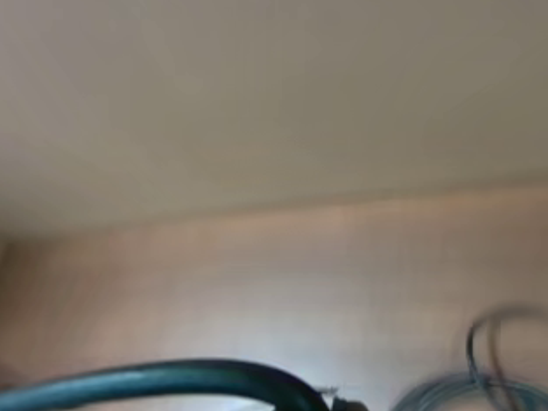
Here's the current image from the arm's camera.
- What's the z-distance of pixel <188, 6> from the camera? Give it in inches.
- 19.4 inches.
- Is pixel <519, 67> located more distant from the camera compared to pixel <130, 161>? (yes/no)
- No.
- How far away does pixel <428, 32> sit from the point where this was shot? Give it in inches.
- 17.7 inches.
